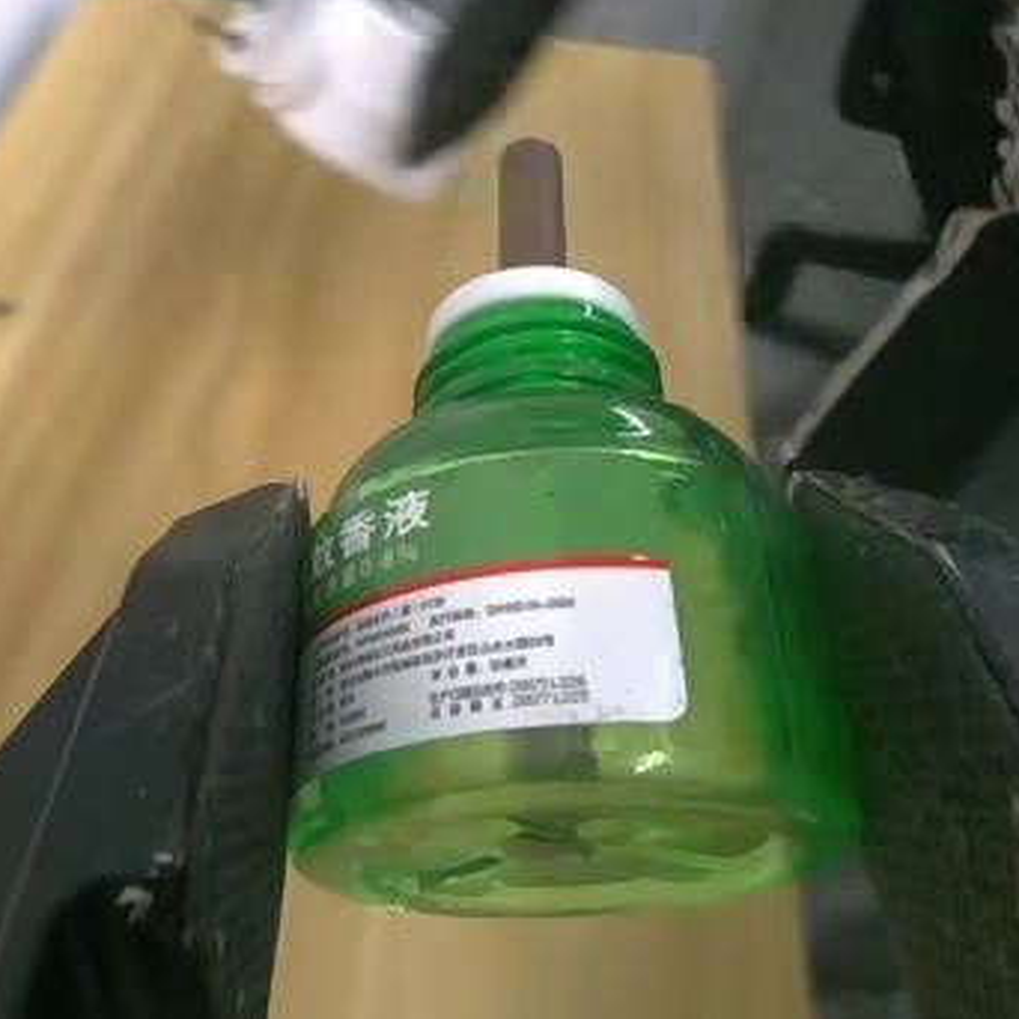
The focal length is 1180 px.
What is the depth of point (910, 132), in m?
0.92
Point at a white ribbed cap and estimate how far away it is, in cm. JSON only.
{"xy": [508, 284], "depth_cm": 10.3}
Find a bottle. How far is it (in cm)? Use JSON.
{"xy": [567, 713], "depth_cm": 7.2}
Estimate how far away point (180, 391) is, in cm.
36.7
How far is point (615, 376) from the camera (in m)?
0.10
